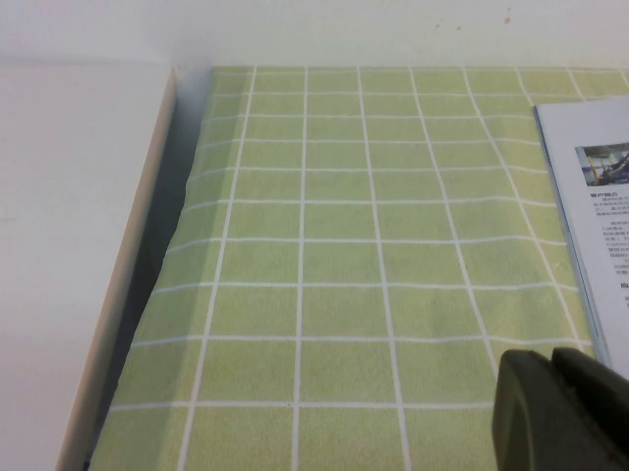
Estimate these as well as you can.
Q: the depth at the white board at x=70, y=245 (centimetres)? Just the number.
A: 37.4
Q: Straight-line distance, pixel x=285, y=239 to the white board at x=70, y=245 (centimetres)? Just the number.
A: 13.5
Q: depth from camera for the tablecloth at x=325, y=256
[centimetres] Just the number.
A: 36.7
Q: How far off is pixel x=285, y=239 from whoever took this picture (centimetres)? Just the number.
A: 38.0
